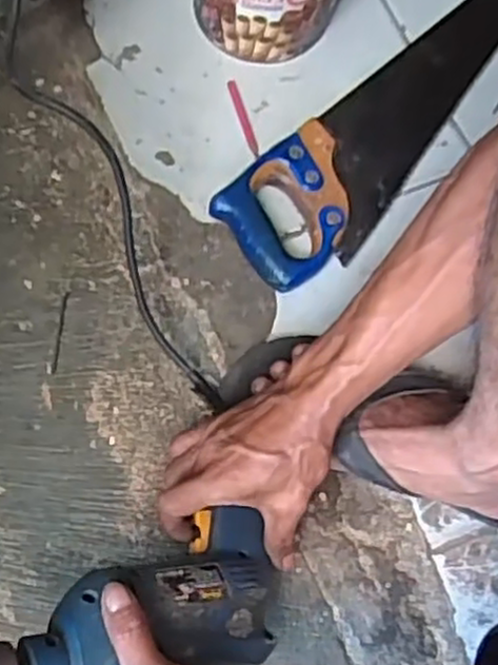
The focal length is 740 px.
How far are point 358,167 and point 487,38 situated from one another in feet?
0.67

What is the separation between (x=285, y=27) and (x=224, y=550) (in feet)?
1.53

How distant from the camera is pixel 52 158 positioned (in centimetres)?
69.9

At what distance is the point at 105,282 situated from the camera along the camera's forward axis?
65.7 centimetres

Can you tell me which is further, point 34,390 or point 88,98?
point 88,98

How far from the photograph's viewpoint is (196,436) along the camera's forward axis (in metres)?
0.56

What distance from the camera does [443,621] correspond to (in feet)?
1.94

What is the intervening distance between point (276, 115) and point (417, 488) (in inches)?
14.62

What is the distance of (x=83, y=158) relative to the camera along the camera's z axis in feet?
2.31

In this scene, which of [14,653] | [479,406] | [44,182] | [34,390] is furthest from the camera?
[44,182]

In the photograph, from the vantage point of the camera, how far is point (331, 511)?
0.61 meters

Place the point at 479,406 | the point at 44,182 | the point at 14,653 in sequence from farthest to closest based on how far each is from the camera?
the point at 44,182
the point at 479,406
the point at 14,653

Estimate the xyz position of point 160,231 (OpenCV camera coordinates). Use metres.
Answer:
(-0.082, -0.085, 0.686)

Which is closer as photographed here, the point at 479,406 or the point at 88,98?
the point at 479,406

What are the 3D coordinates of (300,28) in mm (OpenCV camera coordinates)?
(38, -258, 742)

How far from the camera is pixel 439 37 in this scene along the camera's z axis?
0.81 m

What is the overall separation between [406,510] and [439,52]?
0.44 meters

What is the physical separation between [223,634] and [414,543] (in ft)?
0.68

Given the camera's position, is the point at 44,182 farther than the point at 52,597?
Yes

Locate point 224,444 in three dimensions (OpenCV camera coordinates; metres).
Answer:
(-0.018, 0.079, 0.519)

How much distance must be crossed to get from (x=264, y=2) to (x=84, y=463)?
0.42m

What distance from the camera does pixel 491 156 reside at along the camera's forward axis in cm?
45.3

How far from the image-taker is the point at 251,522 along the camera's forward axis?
21.24 inches
